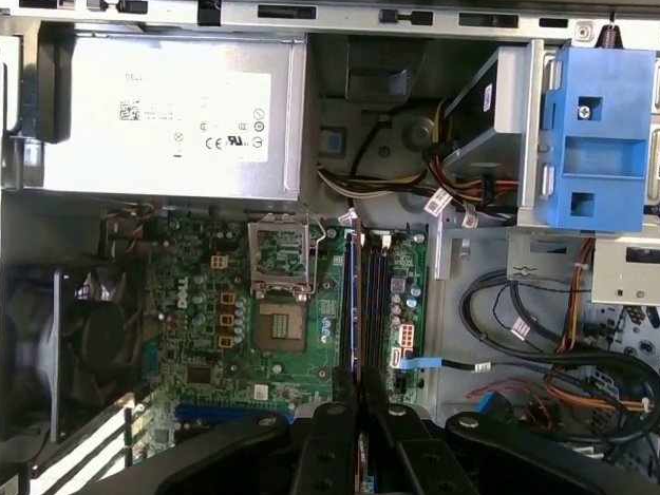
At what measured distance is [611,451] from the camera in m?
0.27

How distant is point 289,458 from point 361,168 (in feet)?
0.91

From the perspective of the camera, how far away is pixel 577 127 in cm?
18.7

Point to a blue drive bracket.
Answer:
(598, 135)

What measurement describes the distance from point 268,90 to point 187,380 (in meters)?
0.26

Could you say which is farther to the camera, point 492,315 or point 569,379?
point 492,315

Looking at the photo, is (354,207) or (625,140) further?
(354,207)

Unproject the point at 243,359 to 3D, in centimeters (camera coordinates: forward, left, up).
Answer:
(35.0, 7.3, -9.4)

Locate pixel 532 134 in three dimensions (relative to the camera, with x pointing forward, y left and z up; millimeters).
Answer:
(193, -94, 52)

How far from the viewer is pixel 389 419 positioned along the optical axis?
113 millimetres

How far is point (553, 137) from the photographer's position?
0.20 meters

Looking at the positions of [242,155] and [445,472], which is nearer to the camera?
[445,472]

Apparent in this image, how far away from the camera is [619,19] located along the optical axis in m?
0.19

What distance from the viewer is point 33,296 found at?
214 millimetres

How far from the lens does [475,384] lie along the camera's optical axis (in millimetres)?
357

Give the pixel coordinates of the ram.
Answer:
(356, 353)

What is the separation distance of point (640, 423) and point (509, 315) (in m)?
0.11

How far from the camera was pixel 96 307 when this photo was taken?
0.25 meters

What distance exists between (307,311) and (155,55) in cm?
21.7
